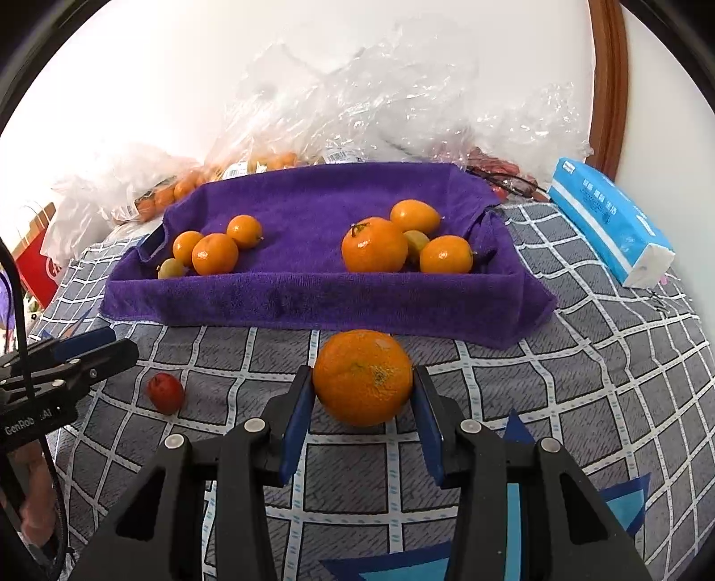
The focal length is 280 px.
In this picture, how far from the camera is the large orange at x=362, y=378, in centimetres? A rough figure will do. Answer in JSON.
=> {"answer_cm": 10}
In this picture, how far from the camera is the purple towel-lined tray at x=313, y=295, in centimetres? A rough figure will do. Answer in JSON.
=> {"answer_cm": 15}
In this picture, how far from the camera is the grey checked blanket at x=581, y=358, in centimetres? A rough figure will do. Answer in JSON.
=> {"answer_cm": 12}
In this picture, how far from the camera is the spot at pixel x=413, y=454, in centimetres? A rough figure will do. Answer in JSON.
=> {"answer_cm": 11}
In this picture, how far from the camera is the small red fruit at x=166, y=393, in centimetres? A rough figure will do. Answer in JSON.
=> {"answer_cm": 12}
